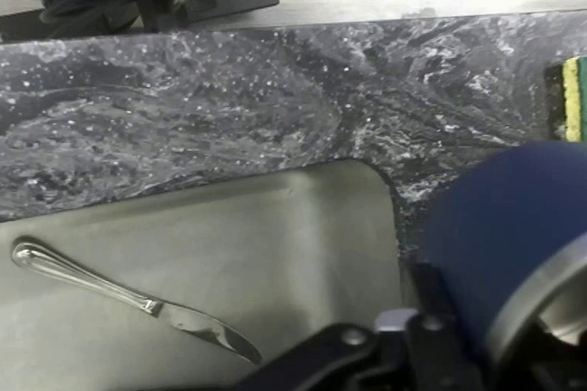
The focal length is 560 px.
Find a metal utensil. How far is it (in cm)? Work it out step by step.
Location: (32, 255)
Edges: (14, 247), (255, 347)
Apparent size = sqrt((255 - 14)^2 + (347 - 247)^2) = 261 px
True size: about 20.7 cm
Depth = focal length * true size / apparent size = 560 * 20.7 / 261 = 44.4 cm
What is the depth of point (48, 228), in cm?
41.2
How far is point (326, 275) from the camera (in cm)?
52.5
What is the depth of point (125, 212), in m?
0.435
